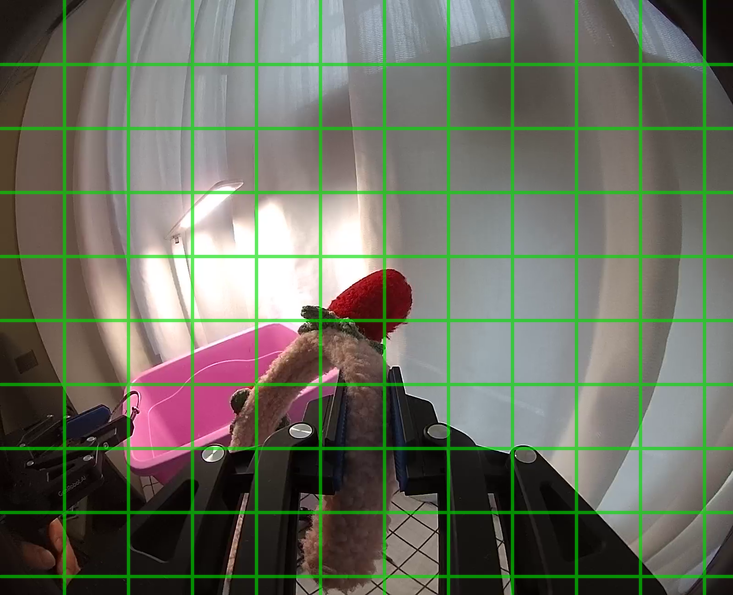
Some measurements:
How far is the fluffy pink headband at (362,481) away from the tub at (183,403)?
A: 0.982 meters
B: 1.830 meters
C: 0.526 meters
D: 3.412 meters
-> C: 0.526 meters
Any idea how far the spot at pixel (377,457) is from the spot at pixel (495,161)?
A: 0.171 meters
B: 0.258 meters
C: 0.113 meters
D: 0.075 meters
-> B: 0.258 meters
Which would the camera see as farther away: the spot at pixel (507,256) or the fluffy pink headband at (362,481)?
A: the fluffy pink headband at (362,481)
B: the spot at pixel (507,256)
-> B: the spot at pixel (507,256)
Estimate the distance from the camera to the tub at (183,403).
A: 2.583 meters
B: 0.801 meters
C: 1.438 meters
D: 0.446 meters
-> D: 0.446 meters
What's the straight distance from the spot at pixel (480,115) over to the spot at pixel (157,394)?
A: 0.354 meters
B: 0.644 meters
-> B: 0.644 meters
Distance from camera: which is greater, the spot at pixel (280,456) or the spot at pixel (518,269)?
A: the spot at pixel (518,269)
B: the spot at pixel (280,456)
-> A: the spot at pixel (518,269)
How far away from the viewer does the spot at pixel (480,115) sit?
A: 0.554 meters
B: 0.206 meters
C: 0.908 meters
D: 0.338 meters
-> B: 0.206 meters
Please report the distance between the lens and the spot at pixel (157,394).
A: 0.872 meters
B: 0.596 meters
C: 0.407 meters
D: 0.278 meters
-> C: 0.407 meters
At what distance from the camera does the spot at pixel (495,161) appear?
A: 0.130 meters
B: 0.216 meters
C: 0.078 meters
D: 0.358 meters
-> B: 0.216 meters
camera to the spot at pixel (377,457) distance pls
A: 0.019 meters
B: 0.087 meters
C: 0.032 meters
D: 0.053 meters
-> B: 0.087 meters
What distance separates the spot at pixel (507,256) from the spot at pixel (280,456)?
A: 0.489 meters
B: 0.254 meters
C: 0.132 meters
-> B: 0.254 meters
